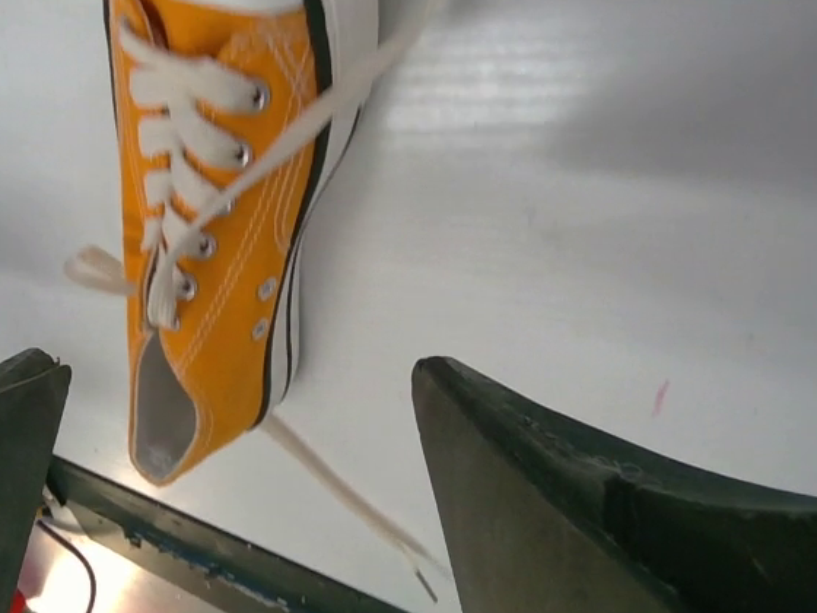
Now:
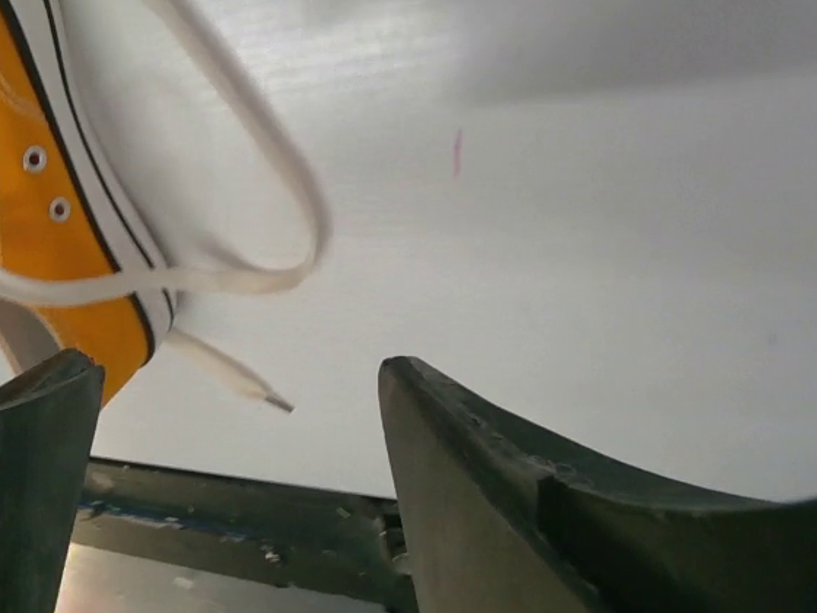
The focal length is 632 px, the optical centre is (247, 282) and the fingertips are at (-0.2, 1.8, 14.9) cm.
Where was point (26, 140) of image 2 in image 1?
[270, 272]
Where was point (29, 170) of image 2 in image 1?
[260, 295]
